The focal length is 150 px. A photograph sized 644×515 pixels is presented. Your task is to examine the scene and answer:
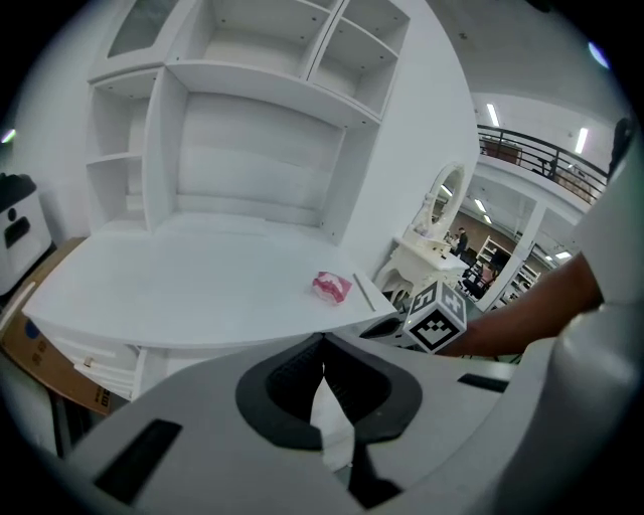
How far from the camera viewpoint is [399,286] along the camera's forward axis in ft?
4.630

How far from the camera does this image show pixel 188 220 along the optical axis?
1.515 ft

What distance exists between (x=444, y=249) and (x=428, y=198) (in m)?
0.665

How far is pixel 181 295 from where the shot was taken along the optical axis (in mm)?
232

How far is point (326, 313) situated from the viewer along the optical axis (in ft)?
1.047

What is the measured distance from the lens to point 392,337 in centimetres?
23.2

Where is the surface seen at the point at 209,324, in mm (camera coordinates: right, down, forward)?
(-186, 110, 212)

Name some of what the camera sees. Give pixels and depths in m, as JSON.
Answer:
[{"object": "packet", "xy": [331, 286], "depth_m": 0.354}]

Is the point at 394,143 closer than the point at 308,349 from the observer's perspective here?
No

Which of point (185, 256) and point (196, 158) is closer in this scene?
point (185, 256)

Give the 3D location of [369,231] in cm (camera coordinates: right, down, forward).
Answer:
(34.9, -19.2, 103.3)

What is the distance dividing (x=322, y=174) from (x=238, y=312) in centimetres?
69.0

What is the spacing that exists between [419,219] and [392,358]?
55.46 inches

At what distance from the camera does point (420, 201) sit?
42.18 inches

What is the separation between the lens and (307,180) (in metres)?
0.678

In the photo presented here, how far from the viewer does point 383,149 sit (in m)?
0.717

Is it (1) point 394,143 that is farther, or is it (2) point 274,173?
(1) point 394,143

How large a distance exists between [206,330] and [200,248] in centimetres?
26.6
